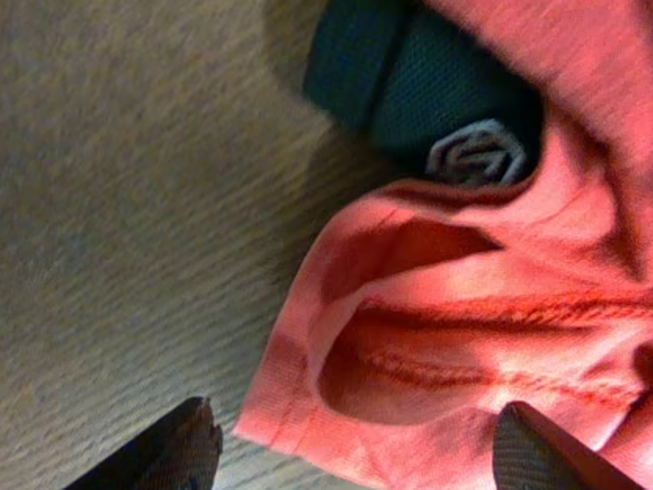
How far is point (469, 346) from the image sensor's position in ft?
0.347

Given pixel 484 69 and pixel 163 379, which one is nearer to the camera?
pixel 484 69

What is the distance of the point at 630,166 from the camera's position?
0.087 metres

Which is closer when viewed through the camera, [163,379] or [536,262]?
[536,262]

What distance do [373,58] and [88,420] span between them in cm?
11.0

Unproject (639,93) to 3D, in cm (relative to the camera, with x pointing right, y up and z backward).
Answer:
(5.2, 2.5, -8.1)

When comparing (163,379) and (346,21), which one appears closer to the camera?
(346,21)

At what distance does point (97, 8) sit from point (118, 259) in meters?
0.053

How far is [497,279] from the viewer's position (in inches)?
4.05

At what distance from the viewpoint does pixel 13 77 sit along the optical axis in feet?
0.359

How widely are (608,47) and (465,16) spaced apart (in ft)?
0.078

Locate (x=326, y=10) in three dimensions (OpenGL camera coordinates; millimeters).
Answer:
(0, 44, -94)

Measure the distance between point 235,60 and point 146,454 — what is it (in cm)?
7.5

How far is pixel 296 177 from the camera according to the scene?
0.358 feet

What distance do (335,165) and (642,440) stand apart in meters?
0.089

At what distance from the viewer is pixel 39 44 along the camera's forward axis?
0.352 ft

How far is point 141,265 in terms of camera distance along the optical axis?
0.118m

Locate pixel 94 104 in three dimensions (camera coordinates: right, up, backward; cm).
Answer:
(-4.9, 3.0, -10.9)

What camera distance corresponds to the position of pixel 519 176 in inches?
3.71

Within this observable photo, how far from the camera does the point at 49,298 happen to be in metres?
0.122
